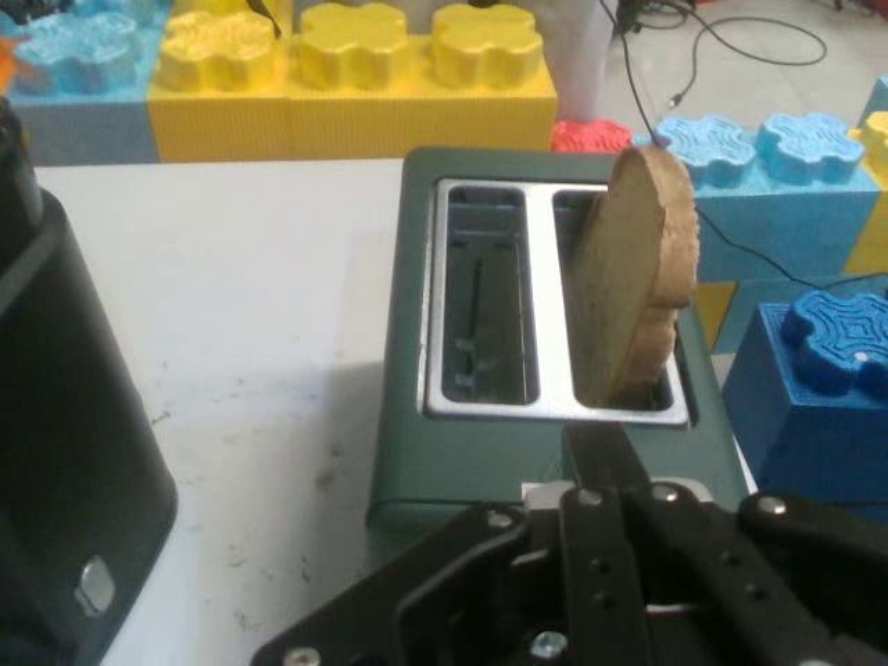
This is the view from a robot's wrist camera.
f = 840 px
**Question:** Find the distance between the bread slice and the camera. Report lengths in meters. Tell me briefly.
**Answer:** It's 0.316 meters away.

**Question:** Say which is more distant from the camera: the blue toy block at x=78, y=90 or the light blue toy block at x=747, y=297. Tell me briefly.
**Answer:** That would be the light blue toy block.

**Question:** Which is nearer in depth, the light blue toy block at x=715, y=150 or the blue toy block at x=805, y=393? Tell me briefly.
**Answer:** The blue toy block is nearer the lens.

